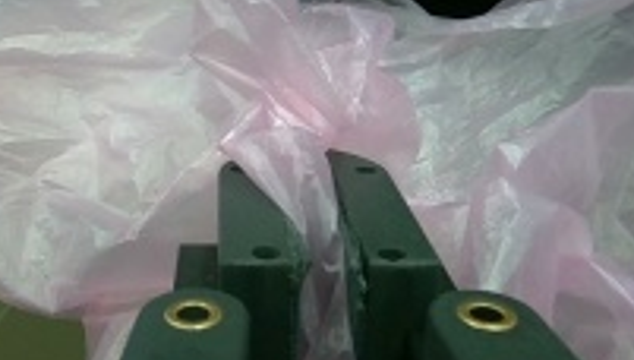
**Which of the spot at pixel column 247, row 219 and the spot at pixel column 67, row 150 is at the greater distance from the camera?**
The spot at pixel column 67, row 150 is deeper.

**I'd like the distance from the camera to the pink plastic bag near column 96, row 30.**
12.6 centimeters or so.

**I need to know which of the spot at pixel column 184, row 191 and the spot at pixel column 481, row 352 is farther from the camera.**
Probably the spot at pixel column 184, row 191.

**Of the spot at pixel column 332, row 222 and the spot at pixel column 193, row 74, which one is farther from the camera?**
Looks like the spot at pixel column 193, row 74.

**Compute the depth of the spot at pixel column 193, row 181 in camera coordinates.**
About 11.3 centimeters.

